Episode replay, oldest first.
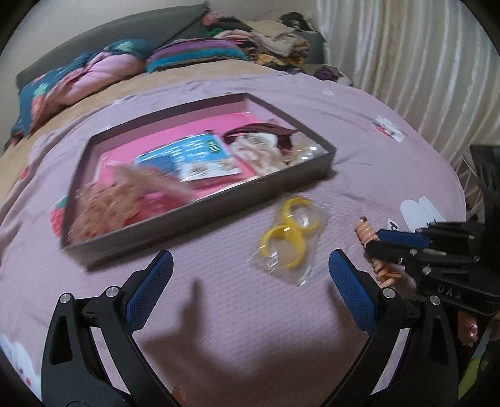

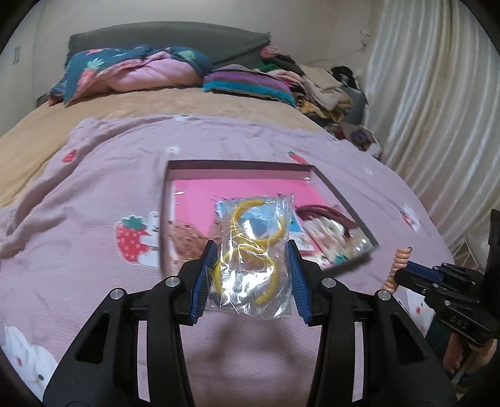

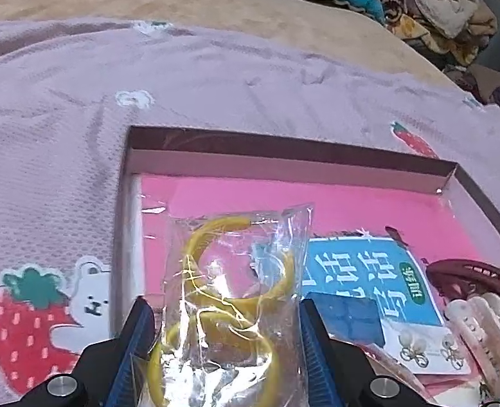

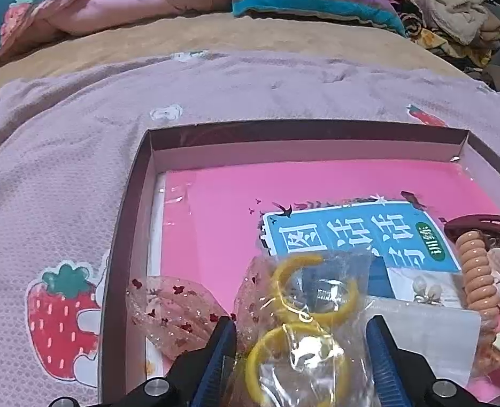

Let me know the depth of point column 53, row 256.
18.3 cm.
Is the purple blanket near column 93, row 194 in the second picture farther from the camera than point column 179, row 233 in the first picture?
Yes.
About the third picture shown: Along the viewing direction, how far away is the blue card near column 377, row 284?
24.4 cm.
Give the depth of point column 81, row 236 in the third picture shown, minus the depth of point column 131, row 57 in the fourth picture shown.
-36.3 cm.
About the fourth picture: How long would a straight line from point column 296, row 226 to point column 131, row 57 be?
54.7 cm.
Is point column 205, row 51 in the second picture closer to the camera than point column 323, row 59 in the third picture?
No.
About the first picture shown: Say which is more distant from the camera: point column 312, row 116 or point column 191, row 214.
Point column 312, row 116.
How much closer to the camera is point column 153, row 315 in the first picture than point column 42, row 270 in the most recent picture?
6.4 cm.
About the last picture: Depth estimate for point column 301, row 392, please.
9.6 cm.
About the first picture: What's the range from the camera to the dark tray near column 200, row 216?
15.5 cm.
